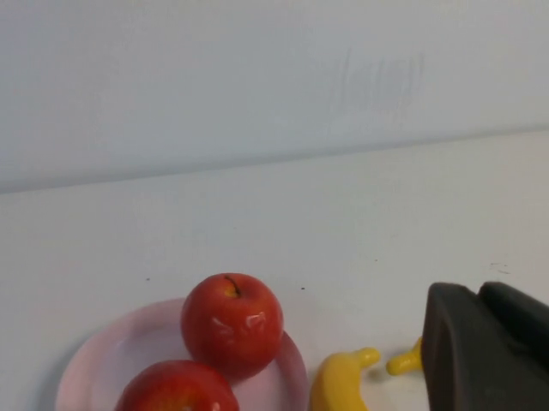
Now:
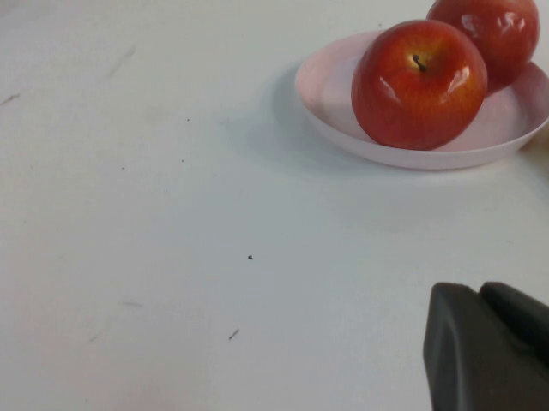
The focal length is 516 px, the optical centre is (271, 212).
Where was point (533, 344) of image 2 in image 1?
on the gripper
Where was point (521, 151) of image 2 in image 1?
out of view
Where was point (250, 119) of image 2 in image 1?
out of view
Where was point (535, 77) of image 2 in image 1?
[289, 348]
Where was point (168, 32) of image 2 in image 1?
out of view
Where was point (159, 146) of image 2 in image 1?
out of view
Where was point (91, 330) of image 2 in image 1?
out of view
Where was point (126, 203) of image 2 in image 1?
out of view
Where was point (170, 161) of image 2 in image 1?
out of view
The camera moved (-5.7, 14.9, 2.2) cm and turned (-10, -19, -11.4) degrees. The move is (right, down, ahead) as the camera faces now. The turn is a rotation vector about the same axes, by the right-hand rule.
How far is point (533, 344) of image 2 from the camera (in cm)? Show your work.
Same point in image 1: it moves with the camera, so can't triangulate
Depth by eye ≈ 8.4 cm
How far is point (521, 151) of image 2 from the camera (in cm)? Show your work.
Same point in image 1: out of view, so can't triangulate
Depth by eye ≈ 34.8 cm
